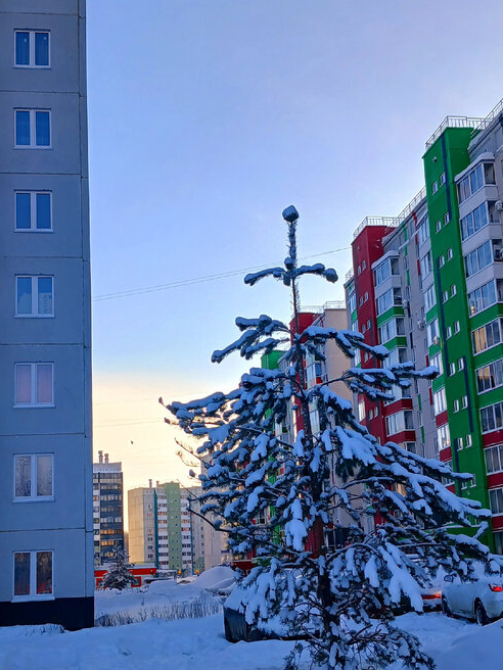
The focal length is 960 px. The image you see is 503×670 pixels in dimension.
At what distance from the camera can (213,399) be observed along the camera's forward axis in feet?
35.5

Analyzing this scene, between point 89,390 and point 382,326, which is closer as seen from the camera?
point 89,390

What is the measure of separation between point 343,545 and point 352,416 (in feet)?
4.56

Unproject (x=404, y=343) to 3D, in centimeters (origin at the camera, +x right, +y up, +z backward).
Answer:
(1121, -64, -7103)

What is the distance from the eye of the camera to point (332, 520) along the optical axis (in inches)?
408

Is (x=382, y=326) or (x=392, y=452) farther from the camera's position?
(x=382, y=326)

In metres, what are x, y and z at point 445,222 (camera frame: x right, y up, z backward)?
(12.37, 7.23, -61.84)

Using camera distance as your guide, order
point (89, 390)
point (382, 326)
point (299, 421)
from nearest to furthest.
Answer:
1. point (299, 421)
2. point (89, 390)
3. point (382, 326)

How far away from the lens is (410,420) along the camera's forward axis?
7219 centimetres

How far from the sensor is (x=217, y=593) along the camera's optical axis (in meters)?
48.4

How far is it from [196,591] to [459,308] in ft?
77.1

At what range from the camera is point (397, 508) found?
1034 cm

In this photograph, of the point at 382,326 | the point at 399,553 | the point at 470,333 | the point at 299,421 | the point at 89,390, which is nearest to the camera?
the point at 399,553

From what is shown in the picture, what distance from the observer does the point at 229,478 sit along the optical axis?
1020 cm

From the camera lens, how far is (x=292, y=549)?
9944mm

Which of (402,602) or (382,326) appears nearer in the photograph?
(402,602)

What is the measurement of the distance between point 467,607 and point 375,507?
1470cm

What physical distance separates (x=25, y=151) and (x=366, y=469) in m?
25.0

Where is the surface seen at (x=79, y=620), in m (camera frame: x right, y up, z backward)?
(-5.34, -8.85, -29.45)

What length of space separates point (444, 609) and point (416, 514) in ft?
57.6

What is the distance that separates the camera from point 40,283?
1245 inches

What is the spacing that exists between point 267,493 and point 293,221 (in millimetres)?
3320

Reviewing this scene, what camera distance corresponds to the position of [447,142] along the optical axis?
60905 millimetres
